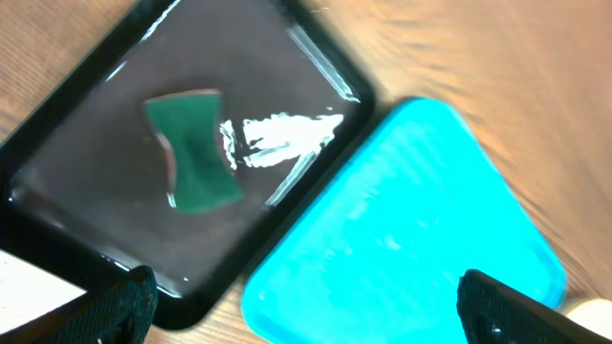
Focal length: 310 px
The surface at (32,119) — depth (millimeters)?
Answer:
Looks like 195 mm.
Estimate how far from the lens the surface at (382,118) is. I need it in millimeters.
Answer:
Looks like 317 mm.
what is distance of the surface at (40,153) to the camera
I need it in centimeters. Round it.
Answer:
Estimated at 23 cm.
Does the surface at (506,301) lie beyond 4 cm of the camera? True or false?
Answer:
true
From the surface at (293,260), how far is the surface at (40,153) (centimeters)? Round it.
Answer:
Close to 23 cm.
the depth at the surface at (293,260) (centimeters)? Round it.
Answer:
Approximately 32 cm.
